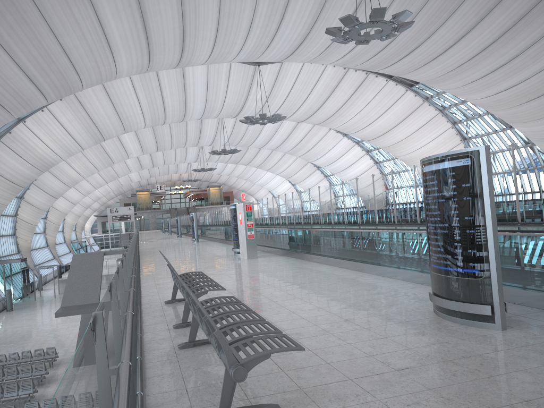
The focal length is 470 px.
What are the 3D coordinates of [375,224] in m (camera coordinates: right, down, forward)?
(2.62, 0.52, 11.95)

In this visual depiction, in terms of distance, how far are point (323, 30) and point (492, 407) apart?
27936mm

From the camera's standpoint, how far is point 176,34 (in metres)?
25.6

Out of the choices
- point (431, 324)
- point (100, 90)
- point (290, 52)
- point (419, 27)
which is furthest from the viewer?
point (100, 90)

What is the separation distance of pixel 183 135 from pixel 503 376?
2346 inches

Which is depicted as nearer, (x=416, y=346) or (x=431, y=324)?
(x=416, y=346)

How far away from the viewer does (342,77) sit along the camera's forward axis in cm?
4330

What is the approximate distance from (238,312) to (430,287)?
163 inches

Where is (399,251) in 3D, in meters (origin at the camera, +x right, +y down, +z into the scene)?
(2.33, 0.87, 8.60)

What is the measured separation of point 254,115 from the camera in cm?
4928

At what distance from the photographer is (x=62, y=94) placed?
2764 cm

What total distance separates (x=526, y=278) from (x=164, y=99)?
128ft

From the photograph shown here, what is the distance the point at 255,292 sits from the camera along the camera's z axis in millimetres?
8395

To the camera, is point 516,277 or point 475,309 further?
point 516,277

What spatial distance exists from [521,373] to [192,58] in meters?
28.5

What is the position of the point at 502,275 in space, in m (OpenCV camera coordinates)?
(3.03, 0.95, 6.19)

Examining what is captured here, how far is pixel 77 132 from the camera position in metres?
40.5

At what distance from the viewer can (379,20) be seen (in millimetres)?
20143

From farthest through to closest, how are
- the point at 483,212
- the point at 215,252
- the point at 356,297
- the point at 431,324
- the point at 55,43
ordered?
the point at 55,43, the point at 215,252, the point at 356,297, the point at 431,324, the point at 483,212

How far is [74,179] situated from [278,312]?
192 ft

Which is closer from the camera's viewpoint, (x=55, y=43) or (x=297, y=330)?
(x=297, y=330)

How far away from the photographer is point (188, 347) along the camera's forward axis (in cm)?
505

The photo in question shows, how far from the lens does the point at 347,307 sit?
6.49 metres
